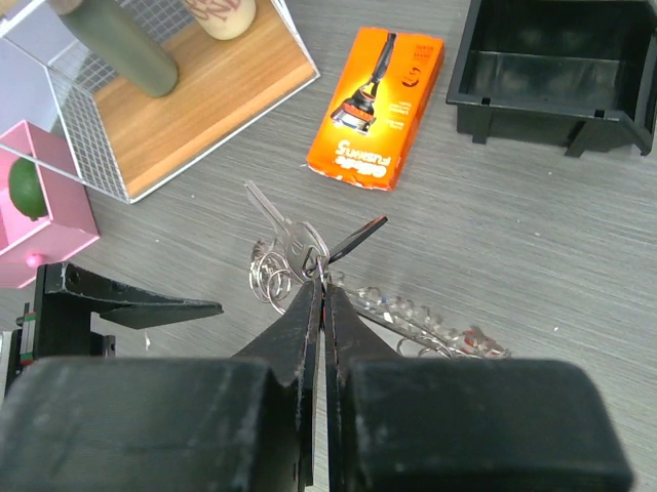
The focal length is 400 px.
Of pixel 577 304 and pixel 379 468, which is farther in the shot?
pixel 577 304

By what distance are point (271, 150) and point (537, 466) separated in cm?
49.0

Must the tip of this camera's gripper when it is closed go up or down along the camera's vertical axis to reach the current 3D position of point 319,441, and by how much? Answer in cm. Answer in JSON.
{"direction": "down", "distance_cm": 4.0}

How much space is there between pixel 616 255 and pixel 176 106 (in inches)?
21.09

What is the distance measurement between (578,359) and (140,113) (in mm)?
593

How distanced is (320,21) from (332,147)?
19.1cm

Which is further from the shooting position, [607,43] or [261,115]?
[261,115]

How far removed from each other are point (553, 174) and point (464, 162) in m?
0.087

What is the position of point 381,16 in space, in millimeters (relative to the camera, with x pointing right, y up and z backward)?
(63, 281, -489)

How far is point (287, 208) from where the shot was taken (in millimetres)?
469

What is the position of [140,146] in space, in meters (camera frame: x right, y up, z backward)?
(-0.255, 0.134, -0.536)

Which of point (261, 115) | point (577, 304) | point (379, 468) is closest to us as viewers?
point (379, 468)

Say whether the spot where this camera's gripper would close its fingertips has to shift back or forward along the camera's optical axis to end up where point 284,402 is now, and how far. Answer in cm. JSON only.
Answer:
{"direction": "back", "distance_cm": 10.4}

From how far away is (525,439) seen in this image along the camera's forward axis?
0.100 feet

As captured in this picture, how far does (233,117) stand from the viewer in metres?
0.504

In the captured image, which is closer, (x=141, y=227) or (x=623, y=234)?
(x=623, y=234)

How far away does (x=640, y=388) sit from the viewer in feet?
1.120

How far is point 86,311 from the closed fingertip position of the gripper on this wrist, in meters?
0.206

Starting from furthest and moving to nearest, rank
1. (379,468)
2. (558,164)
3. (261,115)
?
(261,115) > (558,164) > (379,468)

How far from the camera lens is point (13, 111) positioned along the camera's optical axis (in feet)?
1.977

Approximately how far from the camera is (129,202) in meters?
0.525

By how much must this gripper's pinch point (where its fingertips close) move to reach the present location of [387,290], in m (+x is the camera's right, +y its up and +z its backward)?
(0.062, -0.029, -0.269)

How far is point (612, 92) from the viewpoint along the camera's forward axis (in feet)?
1.298

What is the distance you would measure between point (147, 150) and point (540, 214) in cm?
48.0

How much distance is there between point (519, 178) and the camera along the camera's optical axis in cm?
40.5

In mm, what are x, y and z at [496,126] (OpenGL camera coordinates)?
(164, 118, -395)

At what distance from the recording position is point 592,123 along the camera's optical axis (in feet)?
1.090
